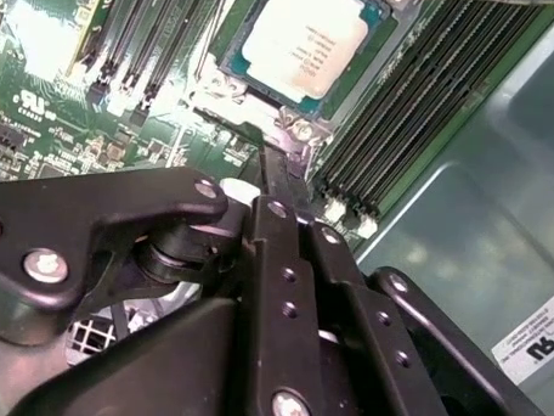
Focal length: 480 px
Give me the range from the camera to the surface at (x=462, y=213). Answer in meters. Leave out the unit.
0.219
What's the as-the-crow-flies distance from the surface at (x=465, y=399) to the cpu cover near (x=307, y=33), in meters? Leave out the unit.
0.153
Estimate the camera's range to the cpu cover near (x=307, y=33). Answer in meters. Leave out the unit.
0.203
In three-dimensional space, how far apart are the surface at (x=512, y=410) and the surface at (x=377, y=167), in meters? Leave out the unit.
0.160
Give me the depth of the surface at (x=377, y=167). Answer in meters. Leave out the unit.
0.245
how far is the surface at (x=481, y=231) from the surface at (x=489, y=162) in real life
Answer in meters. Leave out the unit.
0.035
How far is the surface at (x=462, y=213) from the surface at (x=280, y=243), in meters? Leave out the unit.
0.138
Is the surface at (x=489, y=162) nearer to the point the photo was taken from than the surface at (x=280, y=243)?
no
